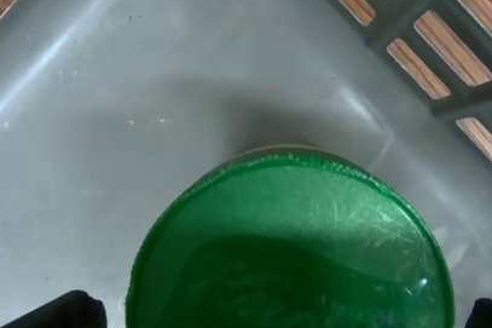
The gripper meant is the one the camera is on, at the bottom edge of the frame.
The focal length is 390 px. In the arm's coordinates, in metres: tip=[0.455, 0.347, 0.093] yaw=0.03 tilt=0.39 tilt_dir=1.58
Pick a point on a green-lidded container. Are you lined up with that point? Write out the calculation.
Green-lidded container: at (289, 295)
Spot straight below the gripper: (277, 315)
Gap right in the image ≈ 0.002 m
Gap up in the image ≈ 0.012 m
Image right, in the arm's axes = (cos(yaw), sin(yaw)) = (cos(0.03), sin(0.03)) = (1.000, 0.030)
Image up, in the arm's axes = (-sin(yaw), cos(yaw)) = (-0.030, 1.000)
Move = gap right × image right + gap up × image up = 0.002 × (1.000, 0.030) + 0.012 × (-0.030, 1.000) = (0.002, 0.012) m
Target = tip + move = (0.455, 0.347) + (0.002, 0.012) = (0.457, 0.359) m
Length of the move = √(0.002² + 0.012²) = 0.012 m
Lined up (within 0.02 m)? 0.012 < 0.02, so yes
